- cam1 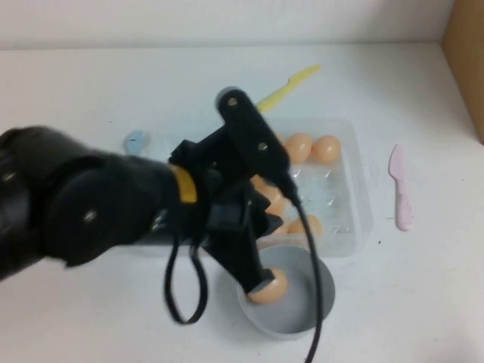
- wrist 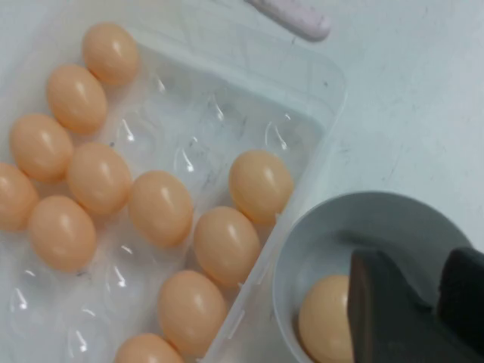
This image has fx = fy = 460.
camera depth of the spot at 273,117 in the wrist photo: 0.372 meters
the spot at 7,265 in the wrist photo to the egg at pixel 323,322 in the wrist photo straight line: 0.252 meters
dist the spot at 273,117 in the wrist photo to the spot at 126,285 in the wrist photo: 0.173 meters
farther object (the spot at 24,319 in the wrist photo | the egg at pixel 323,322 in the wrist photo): The spot at 24,319 in the wrist photo
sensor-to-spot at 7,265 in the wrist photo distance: 0.364 meters
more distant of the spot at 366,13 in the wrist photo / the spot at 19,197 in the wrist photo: The spot at 366,13 in the wrist photo
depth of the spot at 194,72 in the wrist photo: 0.400 meters
